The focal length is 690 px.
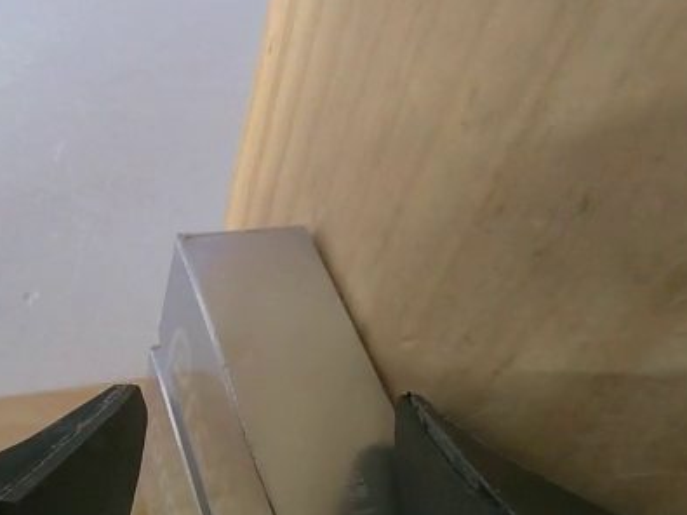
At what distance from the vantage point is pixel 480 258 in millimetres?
132

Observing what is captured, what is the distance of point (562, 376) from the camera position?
0.115 metres

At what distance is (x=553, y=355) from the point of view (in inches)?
4.59

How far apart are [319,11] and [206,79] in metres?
0.251

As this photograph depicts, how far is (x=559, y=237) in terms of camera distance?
0.375 ft

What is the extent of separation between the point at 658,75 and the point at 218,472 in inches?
4.87

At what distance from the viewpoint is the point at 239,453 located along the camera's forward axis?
0.486 ft

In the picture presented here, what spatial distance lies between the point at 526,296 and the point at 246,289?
7.6 centimetres

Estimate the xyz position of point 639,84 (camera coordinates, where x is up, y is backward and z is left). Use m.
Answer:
(0.024, -0.100, -0.041)

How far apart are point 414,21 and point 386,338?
70 millimetres

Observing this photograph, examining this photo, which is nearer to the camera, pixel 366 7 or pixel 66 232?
pixel 366 7

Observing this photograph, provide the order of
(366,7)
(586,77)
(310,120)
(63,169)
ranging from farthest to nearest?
(63,169) → (310,120) → (366,7) → (586,77)

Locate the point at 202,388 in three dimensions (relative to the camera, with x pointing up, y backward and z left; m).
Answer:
(-0.033, -0.169, 0.036)

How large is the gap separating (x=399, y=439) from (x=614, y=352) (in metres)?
0.056

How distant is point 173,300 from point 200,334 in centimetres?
2.2

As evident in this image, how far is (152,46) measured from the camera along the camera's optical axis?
1.335 ft

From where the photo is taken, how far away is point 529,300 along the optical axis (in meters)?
0.121

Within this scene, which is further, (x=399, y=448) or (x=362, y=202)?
(x=362, y=202)

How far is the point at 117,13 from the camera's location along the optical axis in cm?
40.1

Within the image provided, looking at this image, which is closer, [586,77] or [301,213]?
[586,77]

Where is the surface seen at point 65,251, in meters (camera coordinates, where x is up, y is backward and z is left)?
(0.004, -0.379, 0.158)

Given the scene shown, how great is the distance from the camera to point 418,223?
0.150m

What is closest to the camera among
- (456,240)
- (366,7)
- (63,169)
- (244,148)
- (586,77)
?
(586,77)
